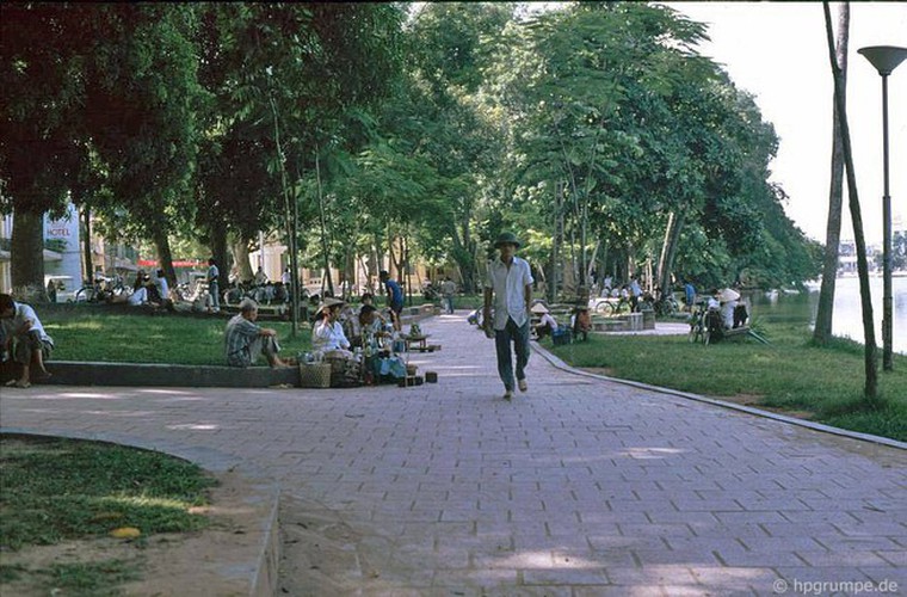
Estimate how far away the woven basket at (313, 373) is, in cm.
1146.1
